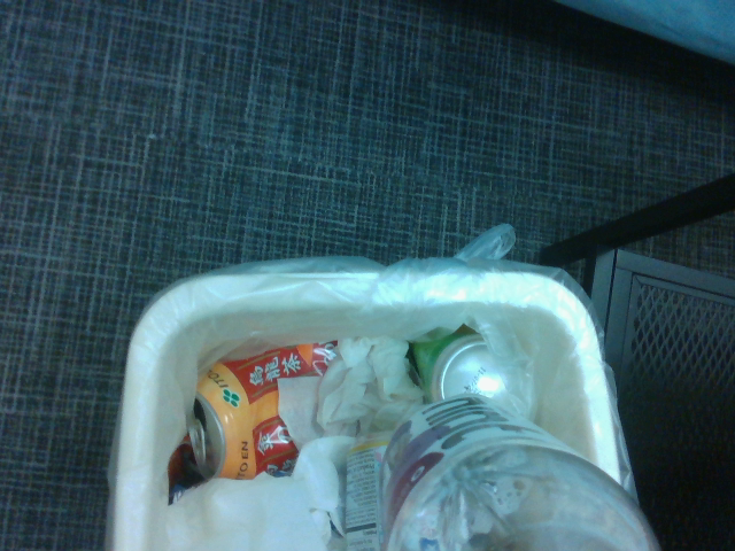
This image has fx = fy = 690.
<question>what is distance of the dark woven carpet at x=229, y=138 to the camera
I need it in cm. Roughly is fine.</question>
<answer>Its depth is about 68 cm.</answer>
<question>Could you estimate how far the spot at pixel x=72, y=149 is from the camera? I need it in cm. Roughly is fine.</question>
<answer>The camera is 64 cm from the spot at pixel x=72, y=149.</answer>
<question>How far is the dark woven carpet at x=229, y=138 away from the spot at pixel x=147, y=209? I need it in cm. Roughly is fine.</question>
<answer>~10 cm</answer>
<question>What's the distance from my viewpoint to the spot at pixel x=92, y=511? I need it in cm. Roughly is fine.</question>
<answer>About 62 cm.</answer>
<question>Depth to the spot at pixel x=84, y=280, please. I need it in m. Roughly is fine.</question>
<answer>Around 0.63 m.</answer>
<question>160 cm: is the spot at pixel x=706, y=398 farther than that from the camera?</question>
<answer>No.</answer>
